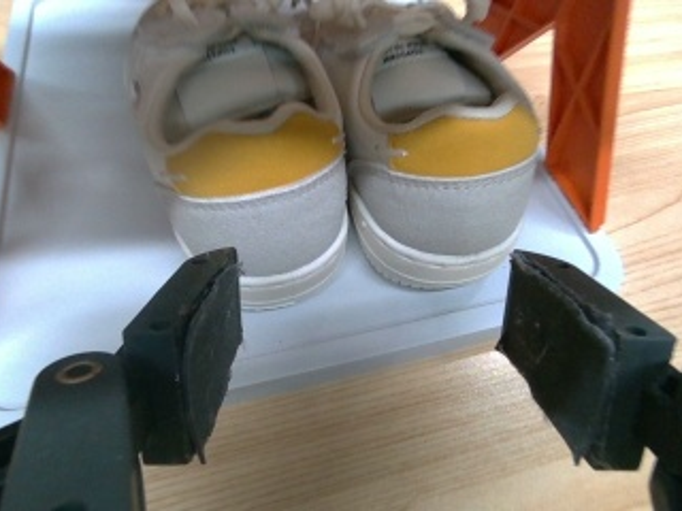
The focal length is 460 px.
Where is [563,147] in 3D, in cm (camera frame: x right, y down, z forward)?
(9.5, -4.6, 20.0)

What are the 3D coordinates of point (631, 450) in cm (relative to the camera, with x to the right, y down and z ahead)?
(4.5, 3.0, 7.2)

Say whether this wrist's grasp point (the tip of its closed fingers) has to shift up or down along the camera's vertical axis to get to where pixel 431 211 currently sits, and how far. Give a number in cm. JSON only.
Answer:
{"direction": "up", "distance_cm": 2.1}

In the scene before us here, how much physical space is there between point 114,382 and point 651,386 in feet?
0.251

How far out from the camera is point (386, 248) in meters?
0.156

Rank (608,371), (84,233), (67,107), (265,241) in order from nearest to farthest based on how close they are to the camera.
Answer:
(608,371), (265,241), (84,233), (67,107)

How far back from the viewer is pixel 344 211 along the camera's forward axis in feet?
0.504

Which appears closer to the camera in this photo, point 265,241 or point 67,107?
point 265,241

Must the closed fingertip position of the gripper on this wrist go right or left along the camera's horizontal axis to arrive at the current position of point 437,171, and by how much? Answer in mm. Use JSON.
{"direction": "right", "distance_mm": 21}

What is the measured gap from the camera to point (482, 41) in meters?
0.155

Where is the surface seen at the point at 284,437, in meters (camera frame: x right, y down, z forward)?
(-0.018, 0.059, 0.149)

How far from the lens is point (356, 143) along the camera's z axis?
144 mm

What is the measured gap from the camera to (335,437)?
15.0 cm

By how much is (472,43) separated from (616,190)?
121 mm

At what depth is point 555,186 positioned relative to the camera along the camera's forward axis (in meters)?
0.205

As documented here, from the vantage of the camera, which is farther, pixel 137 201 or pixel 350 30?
pixel 137 201

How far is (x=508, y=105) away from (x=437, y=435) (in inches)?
4.15

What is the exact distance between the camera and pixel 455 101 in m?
0.136

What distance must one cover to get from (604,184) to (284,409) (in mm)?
150

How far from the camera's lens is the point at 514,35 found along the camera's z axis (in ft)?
0.700

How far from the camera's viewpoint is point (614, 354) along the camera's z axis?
0.219ft

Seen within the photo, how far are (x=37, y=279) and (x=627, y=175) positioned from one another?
0.263 m

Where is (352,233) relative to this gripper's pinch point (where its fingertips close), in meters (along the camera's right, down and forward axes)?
(-0.002, -0.016, 0.071)

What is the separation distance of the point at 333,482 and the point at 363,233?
8.1cm

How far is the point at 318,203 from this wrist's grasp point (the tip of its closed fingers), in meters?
0.034

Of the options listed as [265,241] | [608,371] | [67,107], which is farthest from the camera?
[67,107]
